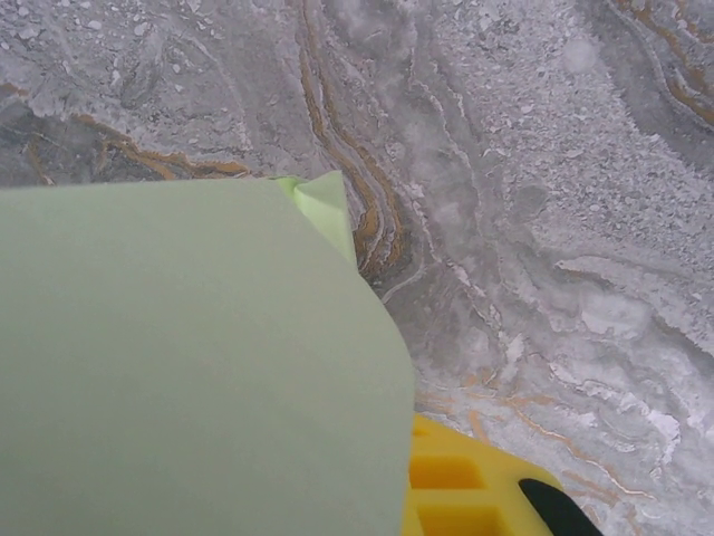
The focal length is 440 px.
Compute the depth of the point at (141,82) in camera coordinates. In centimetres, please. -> 15.0
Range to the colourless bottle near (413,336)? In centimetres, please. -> Not in view
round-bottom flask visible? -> No
